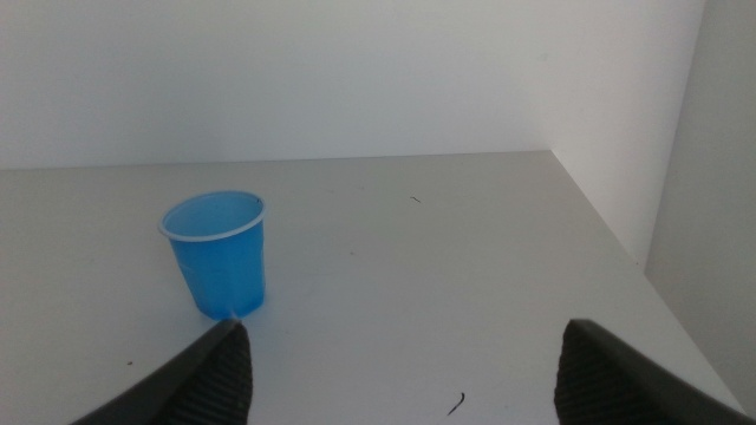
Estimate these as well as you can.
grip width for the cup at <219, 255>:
6.1 cm
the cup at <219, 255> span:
9.2 cm
